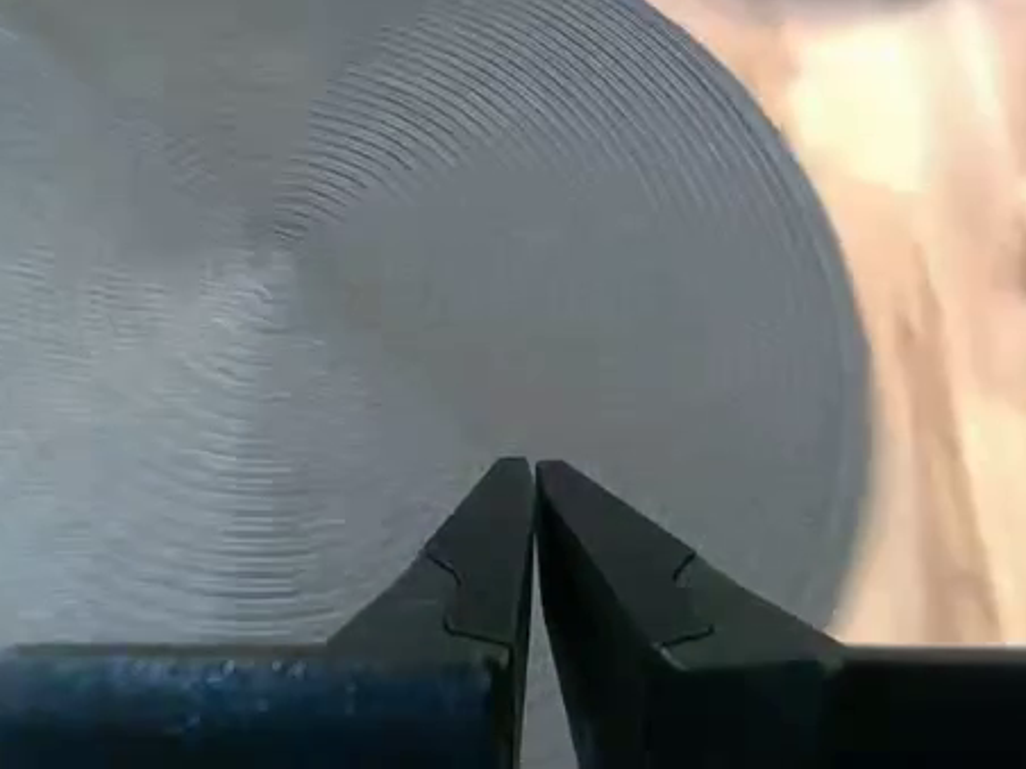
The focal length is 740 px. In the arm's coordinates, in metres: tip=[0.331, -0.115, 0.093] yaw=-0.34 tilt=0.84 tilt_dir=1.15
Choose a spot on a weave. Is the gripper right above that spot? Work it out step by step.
Weave: at (296, 293)
Going straight down, the gripper lands at: (466, 616)
Gap right in the image ~ -0.055 m
Gap up in the image ~ 0.099 m
Image right, in the arm's axes = (cos(yaw), sin(yaw)) = (cos(-0.34), sin(-0.34)) = (0.943, -0.333)
Image up, in the arm's axes = (-sin(yaw), cos(yaw)) = (0.333, 0.943)
Move = gap right * image right + gap up * image up = -0.055 * (0.943, -0.333) + 0.099 * (0.333, 0.943) = (-0.019, 0.112) m
Target = tip + move = (0.331, -0.115) + (-0.019, 0.112) = (0.312, -0.003) m
Distance to move = sqrt((-0.019)**2 + 0.112**2) = 0.114 m
Lined up (within 0.02 m)? 0.114 >= 0.02, so no
